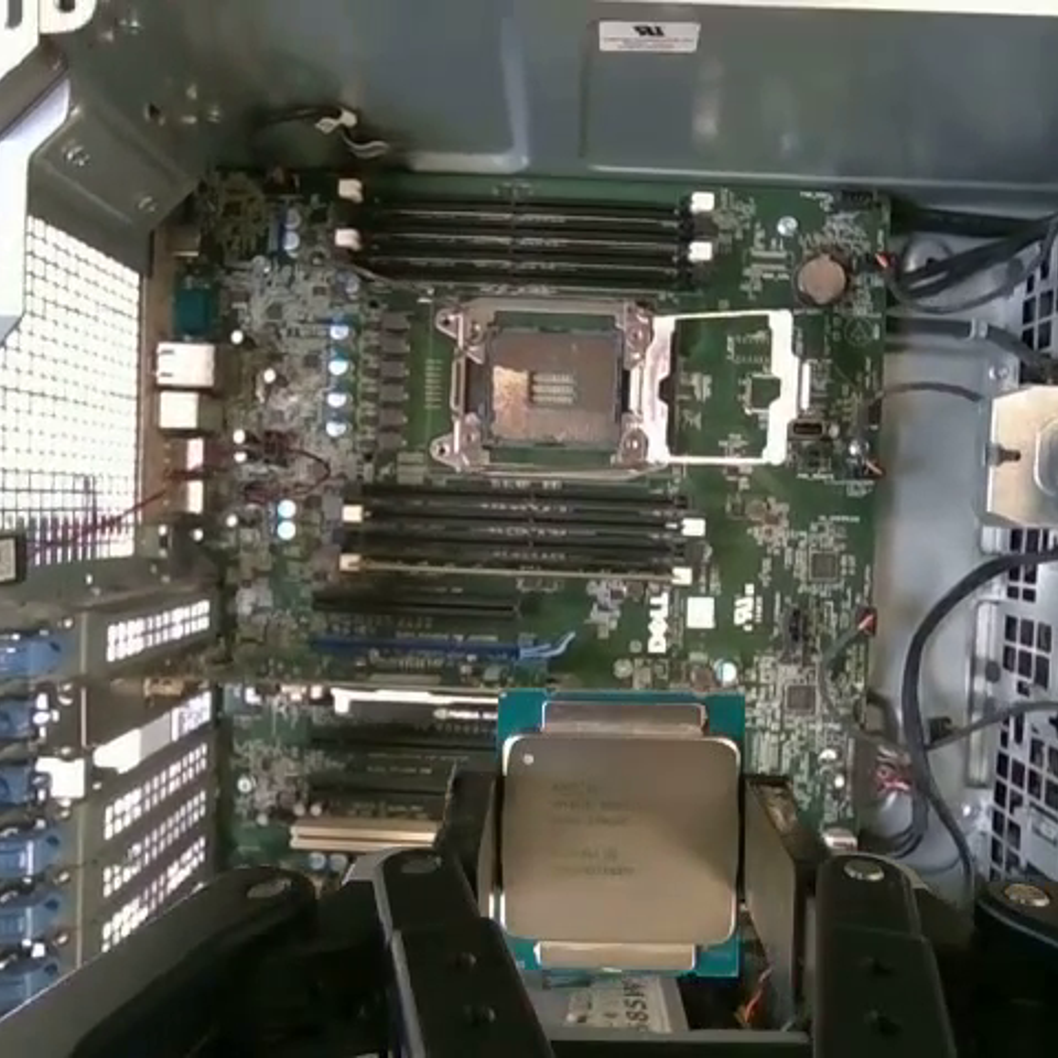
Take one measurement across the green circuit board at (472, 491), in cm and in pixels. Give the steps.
True size ≈ 28.5 cm
Edge pixels: (218, 482), (872, 506)
Size in the image = √((872 - 218)² + (506 - 482)²) = 654 px
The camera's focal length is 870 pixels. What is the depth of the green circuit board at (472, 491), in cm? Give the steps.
Depth = focal length × true size / size in the image = 870 × 28.5 / 654 = 37.9 cm
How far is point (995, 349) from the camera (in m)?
0.39
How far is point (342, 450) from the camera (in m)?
0.38
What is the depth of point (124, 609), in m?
0.30
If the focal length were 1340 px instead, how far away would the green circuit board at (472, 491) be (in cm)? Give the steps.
Depth = focal length × true size / size in the image = 1340 × 28.5 / 654 = 58.4 cm
